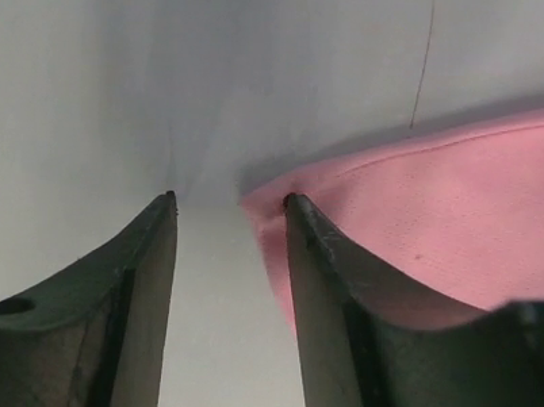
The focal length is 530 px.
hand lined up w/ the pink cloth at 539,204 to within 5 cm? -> No
